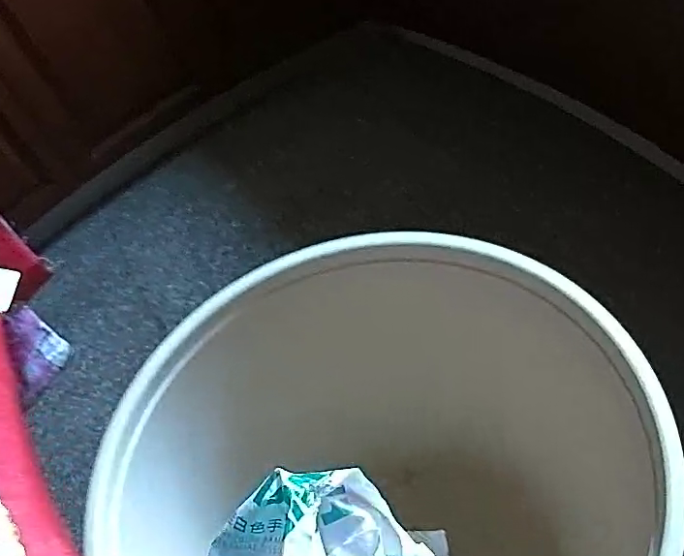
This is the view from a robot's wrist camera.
Question: Which object, the surface at (x=621, y=534) or the surface at (x=121, y=108), has more distance to the camera?
Answer: The surface at (x=121, y=108)

Question: Which is closer to the camera if you compare the surface at (x=392, y=540) and the surface at (x=168, y=43)?
Answer: The surface at (x=392, y=540)

Question: Range to the surface at (x=388, y=195)? No need to be exact.
Answer: 1.06 m

